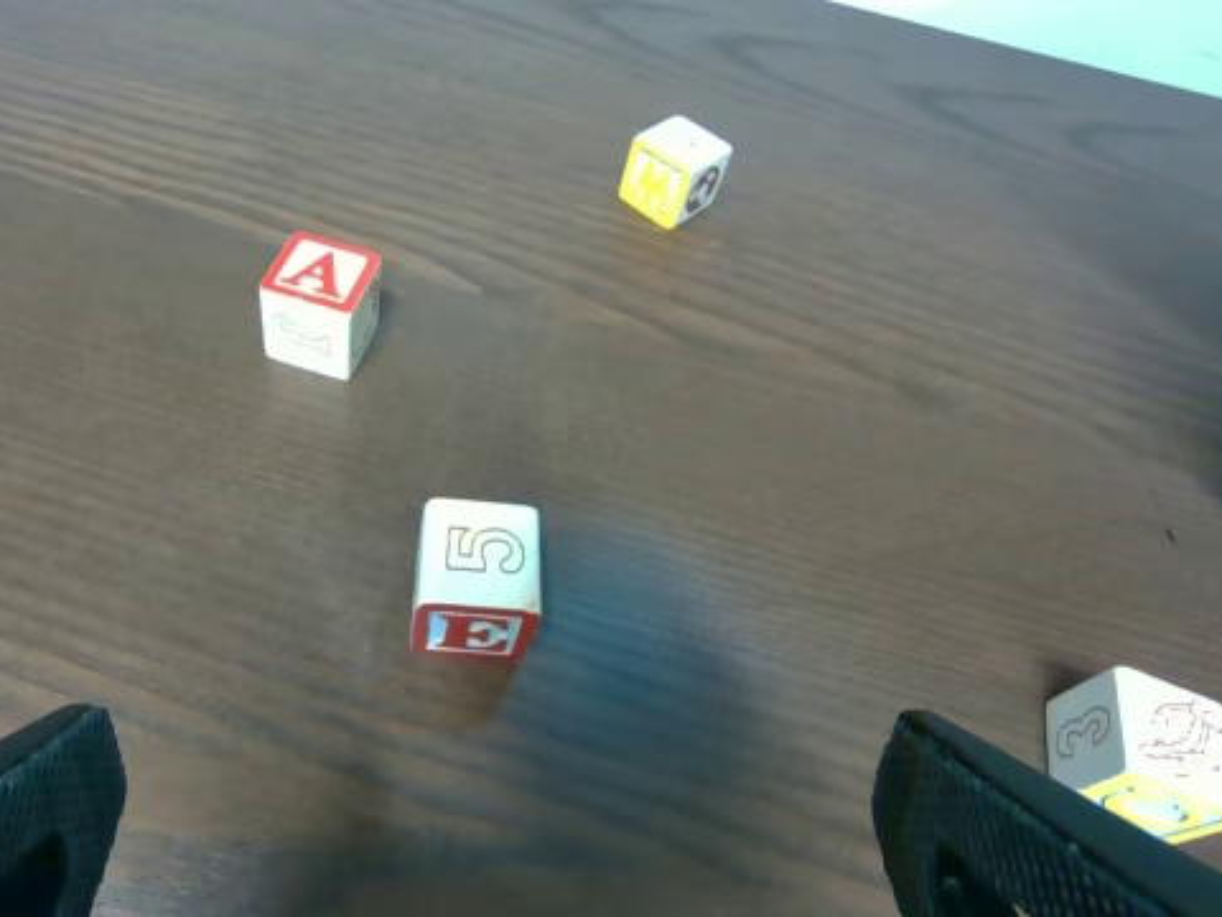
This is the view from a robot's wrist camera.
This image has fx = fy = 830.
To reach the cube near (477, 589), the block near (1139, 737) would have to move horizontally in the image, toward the left.
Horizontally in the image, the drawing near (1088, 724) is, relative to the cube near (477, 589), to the right.
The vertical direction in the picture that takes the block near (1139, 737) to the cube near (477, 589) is up.
